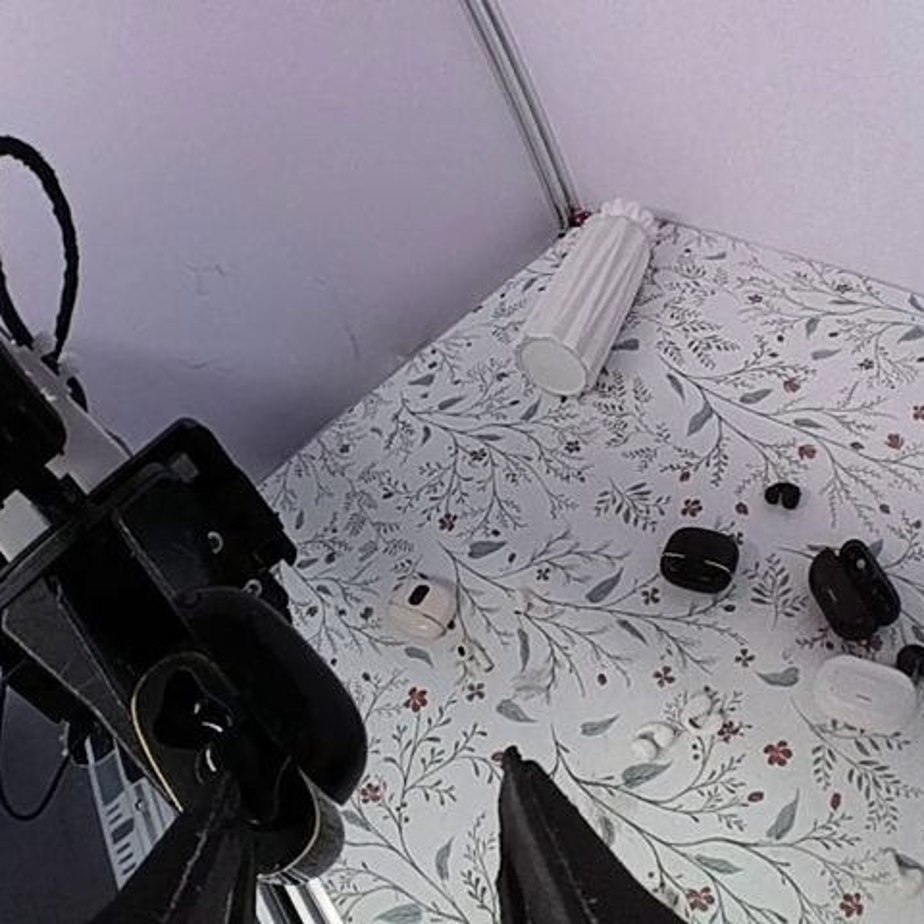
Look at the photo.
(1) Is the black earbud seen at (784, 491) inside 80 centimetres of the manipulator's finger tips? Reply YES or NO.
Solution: YES
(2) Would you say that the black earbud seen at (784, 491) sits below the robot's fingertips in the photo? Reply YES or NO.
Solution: NO.
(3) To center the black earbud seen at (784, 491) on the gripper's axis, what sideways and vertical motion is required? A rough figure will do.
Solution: It's 30 centimetres right and 11 centimetres down.
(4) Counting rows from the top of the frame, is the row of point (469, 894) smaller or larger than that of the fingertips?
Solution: The row number is larger for point (469, 894).
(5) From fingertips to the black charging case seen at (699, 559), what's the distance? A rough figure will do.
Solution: Estimated at 37 centimetres.
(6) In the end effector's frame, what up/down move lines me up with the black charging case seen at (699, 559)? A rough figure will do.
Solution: Shift 14 centimetres down.
